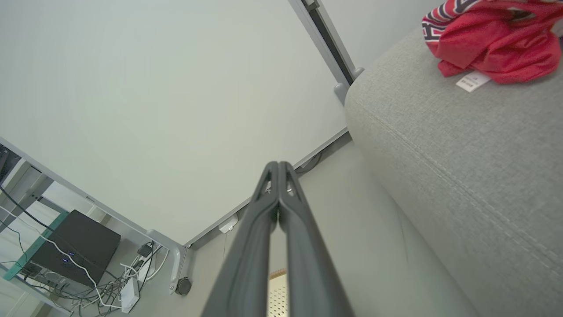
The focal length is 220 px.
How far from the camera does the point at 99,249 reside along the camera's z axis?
1726 mm

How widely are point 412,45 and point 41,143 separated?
41.96 inches

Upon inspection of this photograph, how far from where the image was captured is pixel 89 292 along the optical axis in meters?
1.471

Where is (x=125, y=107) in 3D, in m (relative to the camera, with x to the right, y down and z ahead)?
(-0.481, -0.156, 0.656)

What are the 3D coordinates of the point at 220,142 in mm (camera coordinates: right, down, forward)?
(-212, -52, 760)

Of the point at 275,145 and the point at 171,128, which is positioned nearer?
the point at 171,128

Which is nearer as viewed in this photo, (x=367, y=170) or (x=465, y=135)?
(x=465, y=135)

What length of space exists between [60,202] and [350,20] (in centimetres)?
260.3

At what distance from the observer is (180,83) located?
0.648 m

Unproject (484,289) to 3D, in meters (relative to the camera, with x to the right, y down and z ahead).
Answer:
(0.187, 0.120, 0.184)

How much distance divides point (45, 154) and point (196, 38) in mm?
645

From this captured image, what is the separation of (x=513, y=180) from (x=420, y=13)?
0.718 metres

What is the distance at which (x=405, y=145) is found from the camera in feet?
0.873

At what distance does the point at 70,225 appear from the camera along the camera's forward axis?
1.647 meters

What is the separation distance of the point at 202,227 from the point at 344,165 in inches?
26.08

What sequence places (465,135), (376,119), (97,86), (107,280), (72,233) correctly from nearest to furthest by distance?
(465,135), (376,119), (97,86), (107,280), (72,233)

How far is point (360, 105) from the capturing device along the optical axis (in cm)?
39.2

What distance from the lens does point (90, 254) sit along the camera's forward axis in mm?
1632

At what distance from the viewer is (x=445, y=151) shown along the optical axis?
0.215 metres

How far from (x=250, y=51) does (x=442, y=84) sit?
20.68 inches

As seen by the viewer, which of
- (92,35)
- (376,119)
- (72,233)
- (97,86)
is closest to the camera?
(376,119)

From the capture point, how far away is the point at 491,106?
0.646 feet
